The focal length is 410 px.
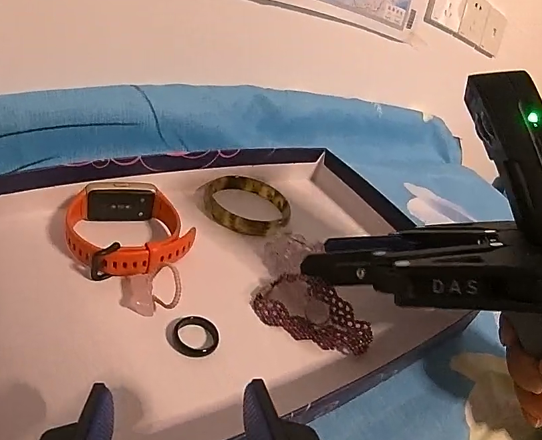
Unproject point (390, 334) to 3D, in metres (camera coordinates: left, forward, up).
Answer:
(-0.074, 0.234, -0.065)

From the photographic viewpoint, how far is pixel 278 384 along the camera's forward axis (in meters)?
0.182

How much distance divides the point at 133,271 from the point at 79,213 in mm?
54

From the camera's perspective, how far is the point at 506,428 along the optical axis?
0.668ft

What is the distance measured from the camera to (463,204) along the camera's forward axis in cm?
45.7

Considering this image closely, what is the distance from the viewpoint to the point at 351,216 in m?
0.335

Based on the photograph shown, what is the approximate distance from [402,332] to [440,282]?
3.42 inches

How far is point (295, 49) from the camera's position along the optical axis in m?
0.411

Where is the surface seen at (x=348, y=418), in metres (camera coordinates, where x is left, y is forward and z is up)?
(-0.041, 0.178, -0.092)

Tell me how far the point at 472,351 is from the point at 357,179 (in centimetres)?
16.0

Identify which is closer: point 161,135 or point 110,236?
point 110,236

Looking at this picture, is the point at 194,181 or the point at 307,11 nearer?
the point at 194,181

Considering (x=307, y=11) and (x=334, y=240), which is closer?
(x=334, y=240)

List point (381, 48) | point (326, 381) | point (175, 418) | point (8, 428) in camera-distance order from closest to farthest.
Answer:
point (8, 428) < point (175, 418) < point (326, 381) < point (381, 48)

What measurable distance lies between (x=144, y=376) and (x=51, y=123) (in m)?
0.219

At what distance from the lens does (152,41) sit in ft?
1.044

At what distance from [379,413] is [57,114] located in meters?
0.300

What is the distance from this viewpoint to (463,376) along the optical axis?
0.227m

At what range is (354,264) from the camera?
21.4 cm

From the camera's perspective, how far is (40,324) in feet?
0.533

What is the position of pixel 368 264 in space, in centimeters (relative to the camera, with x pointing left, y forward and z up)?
(-5.1, 20.8, -2.1)

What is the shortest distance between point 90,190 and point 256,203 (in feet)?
0.405

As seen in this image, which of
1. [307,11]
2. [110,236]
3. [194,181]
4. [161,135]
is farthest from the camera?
[307,11]
